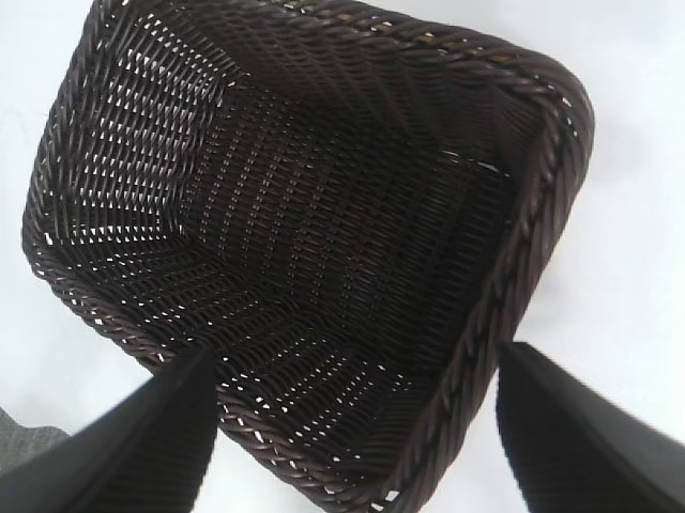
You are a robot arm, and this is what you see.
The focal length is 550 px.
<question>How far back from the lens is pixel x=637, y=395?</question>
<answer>~10.2 inches</answer>
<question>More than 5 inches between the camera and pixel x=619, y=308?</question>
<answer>yes</answer>
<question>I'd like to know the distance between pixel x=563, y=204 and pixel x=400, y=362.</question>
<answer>~5.9 inches</answer>
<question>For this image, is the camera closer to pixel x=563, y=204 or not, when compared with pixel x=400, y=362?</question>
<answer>yes</answer>
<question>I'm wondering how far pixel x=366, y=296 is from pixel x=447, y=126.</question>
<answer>~4.2 inches</answer>
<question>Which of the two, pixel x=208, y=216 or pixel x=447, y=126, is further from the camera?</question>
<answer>pixel x=208, y=216</answer>
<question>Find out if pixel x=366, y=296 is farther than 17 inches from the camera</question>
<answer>no</answer>
